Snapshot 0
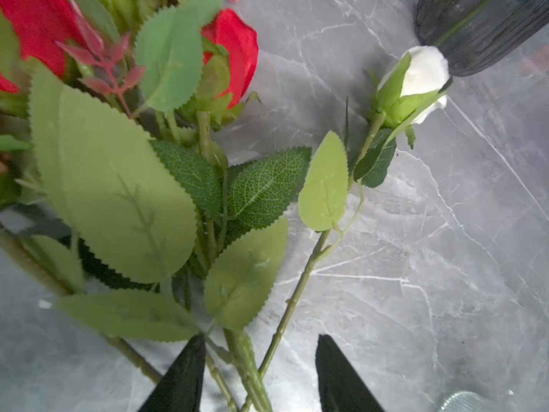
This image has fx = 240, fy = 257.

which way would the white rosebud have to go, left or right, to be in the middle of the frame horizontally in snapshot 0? left
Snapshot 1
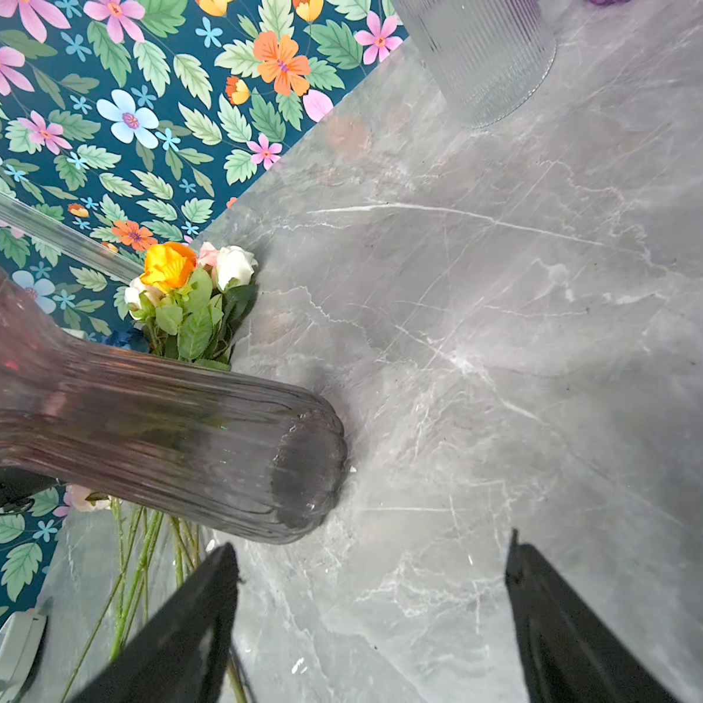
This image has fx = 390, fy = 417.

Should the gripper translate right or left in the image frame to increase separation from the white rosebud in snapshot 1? right
